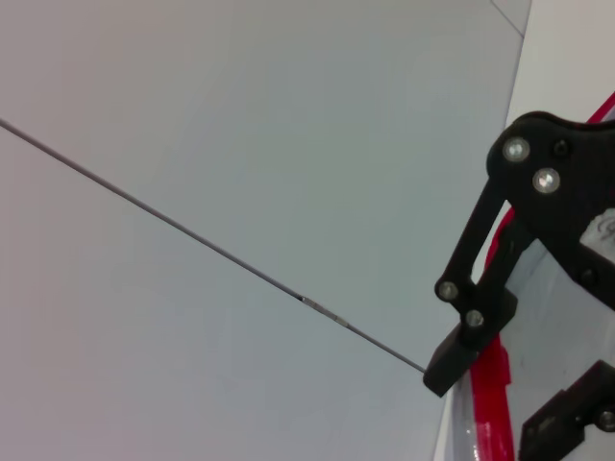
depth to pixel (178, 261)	35.9 cm
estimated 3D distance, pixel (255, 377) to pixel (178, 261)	9.1 cm
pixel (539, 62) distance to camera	62.6 cm
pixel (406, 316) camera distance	47.2 cm
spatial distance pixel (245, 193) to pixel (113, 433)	16.7 cm
